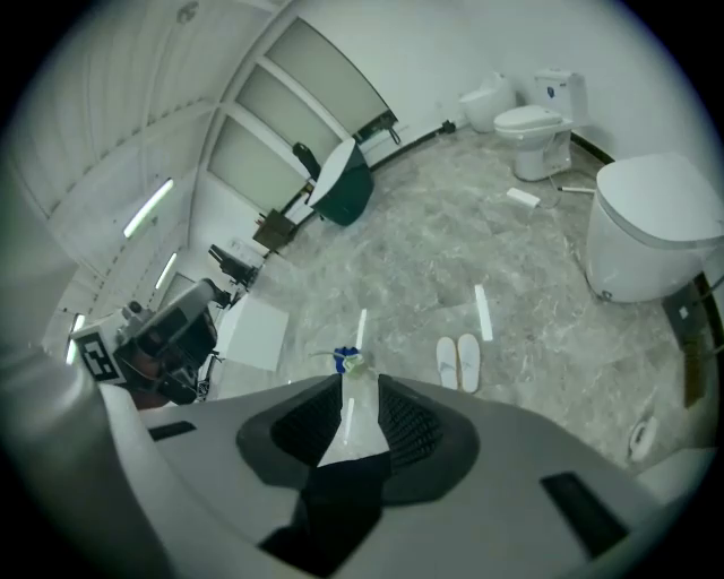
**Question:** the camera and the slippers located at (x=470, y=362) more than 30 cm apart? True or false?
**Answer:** True

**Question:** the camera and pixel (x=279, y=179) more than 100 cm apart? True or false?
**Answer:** True

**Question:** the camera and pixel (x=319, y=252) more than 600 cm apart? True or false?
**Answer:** False

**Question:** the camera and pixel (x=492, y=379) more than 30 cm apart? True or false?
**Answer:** True

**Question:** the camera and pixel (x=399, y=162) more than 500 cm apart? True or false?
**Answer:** False

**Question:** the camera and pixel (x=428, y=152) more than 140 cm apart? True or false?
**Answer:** True

